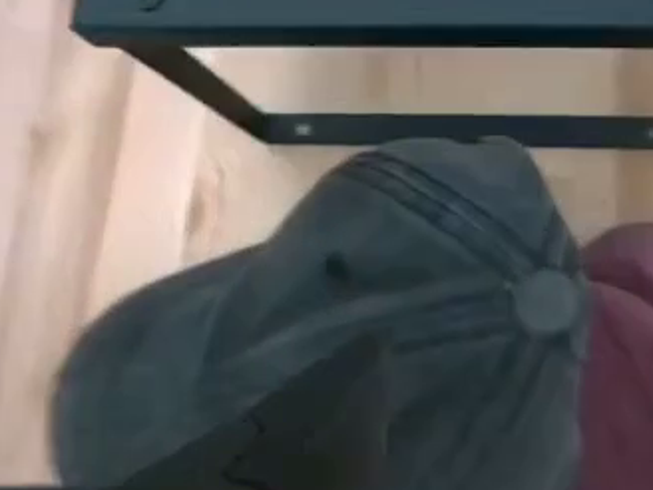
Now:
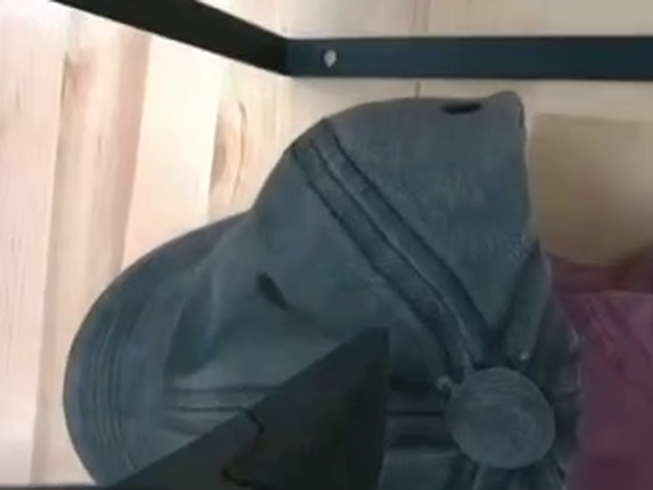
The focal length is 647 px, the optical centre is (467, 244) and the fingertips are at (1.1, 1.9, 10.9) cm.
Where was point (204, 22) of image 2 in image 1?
[215, 91]
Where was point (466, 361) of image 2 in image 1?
[519, 271]
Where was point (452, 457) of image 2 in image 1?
[510, 336]
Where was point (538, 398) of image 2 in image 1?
[569, 285]
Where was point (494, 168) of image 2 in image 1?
[517, 168]
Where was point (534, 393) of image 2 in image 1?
[567, 282]
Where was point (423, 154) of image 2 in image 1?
[467, 162]
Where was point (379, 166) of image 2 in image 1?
[437, 169]
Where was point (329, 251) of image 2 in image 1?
[396, 227]
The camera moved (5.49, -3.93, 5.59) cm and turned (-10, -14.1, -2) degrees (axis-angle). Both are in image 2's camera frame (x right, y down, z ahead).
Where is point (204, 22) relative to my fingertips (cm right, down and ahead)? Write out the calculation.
Same point in image 1: (215, 91)
Lens distortion: small
With the camera's turn undone = (215, 91) rotated by (10, 14.1, 2) degrees = (384, -27)
Parallax in x = 384 - 204 = 180 px
Pixels from centre = 384 - 467 = -83 px
Depth = (focal length * move right - pixels from centre * move ahead) / parallax = (647 * 5.49 - (-83) * 5.59) / 180 = (3552.03 - (-463.97)) / 180 = 4016 / 180 = 22.3 cm
Right of the camera = (x - centre x) * depth / focal length = (204 - 467) * 22.3 / 647 = -9.1 cm
Down from the camera = (y - centre y) * depth / focal length = (22 - 244) * 22.3 / 647 = -7.7 cm
From the fingertips = (right, down, depth) - fingertips = (-9.1, -7.7, 22.3) - (1.1, 1.9, 10.9) = (-10.2, -9.6, 11.4) cm
Between the fingers? no
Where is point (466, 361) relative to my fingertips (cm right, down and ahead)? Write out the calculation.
Same point in image 1: (519, 271)
Lens distortion: small
With the camera's turn undone = (519, 271) rotated by (10, 14.1, 2) degrees = (688, 160)
Parallax in x = 688 - 466 = 222 px
Pixels from centre = 688 - 467 = 221 px
Depth = (focal length * move right - pixels from centre * move ahead) / parallax = (647 * 5.49 - 221 * 5.59) / 222 = (3552.03 - 1235.39) / 222 = 2316.64 / 222 = 10.4 cm
Right of the camera = (x - centre x) * depth / focal length = (466 - 467) * 10.4 / 647 = 0.0 cm
Down from the camera = (y - centre y) * depth / focal length = (361 - 244) * 10.4 / 647 = 1.9 cm
From the fingertips = (right, down, depth) - fingertips = (0.0, 1.9, 10.4) - (1.1, 1.9, 10.9) = (-1.1, 0.0, -0.5) cm
Between the fingers? yes
